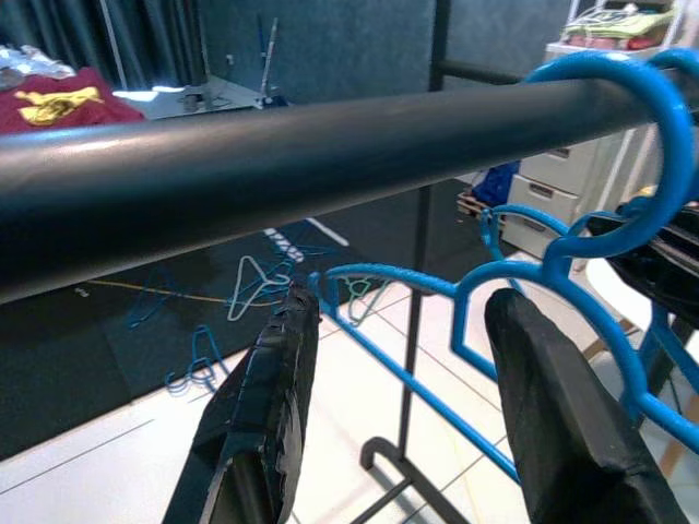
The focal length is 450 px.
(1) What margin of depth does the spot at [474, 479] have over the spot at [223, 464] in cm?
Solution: ~81.2 centimetres
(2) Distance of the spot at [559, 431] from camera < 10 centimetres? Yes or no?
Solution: yes
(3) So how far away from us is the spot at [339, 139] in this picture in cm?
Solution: ~7.5 centimetres
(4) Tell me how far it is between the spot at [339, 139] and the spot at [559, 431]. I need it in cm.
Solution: ~5.8 centimetres
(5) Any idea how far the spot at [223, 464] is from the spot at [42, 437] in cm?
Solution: ~110.2 centimetres
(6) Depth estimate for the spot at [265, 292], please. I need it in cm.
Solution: ~130.3 centimetres
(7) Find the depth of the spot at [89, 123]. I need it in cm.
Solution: ~123.1 centimetres
